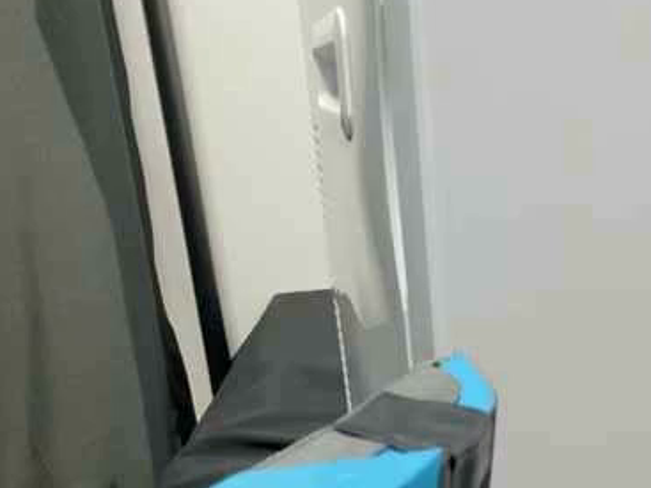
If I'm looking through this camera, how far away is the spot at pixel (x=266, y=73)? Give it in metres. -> Approx. 1.42 m
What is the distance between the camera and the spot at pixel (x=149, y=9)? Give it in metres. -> Approx. 1.52 m
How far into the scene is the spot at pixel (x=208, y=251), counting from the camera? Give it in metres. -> Approx. 1.63 m
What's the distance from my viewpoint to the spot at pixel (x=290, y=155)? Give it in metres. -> Approx. 1.43 m
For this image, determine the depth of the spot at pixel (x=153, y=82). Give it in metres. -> Approx. 1.57 m
